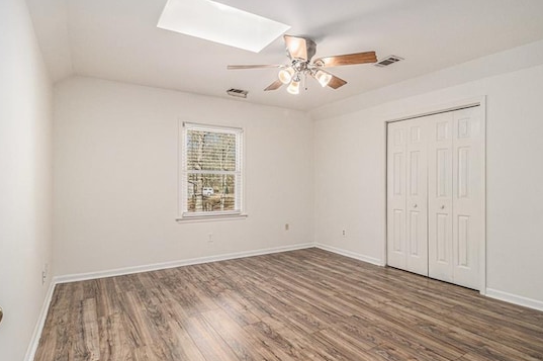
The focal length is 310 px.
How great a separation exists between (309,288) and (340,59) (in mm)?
2570

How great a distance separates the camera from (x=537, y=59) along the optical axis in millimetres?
3019

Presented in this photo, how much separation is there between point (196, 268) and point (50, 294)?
1.75 meters

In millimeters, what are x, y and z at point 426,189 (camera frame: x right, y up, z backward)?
(2128, -123, -4184)

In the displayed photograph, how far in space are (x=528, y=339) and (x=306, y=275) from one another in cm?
237

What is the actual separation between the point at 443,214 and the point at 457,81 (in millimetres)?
1676

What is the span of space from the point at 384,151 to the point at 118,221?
3989 millimetres

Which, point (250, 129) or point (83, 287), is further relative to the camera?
point (250, 129)

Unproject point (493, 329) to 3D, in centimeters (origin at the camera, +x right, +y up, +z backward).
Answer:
(194, -130, -265)

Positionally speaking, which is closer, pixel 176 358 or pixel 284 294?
pixel 176 358

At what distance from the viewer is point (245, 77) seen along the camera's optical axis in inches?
158

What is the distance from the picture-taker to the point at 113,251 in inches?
167

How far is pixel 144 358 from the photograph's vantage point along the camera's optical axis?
2244 mm

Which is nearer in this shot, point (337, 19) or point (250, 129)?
point (337, 19)

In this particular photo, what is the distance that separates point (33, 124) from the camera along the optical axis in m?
2.56

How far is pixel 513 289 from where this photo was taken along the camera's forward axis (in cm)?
326

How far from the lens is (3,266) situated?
1.59 m

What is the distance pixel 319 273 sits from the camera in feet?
14.1

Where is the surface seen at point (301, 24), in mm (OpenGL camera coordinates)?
(263, 1340, -2645)

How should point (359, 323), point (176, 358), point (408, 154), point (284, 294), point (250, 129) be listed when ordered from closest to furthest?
point (176, 358) → point (359, 323) → point (284, 294) → point (408, 154) → point (250, 129)

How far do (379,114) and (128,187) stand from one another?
12.7 feet

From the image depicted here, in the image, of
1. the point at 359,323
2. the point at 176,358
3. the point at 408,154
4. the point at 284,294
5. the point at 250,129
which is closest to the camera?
the point at 176,358

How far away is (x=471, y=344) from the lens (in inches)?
93.9
